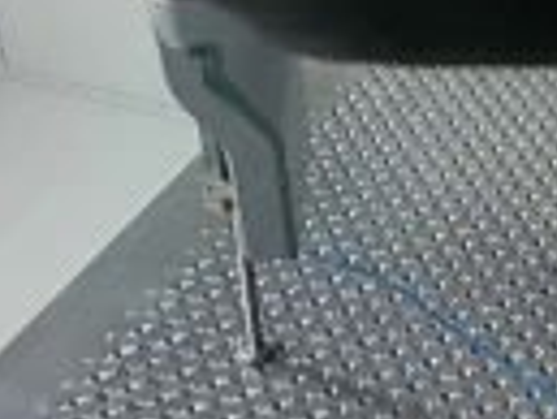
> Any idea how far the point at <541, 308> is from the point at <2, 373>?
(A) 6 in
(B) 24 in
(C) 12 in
C
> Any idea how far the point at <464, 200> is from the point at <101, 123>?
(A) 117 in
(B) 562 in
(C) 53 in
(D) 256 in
C
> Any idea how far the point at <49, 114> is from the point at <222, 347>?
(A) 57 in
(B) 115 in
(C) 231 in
A
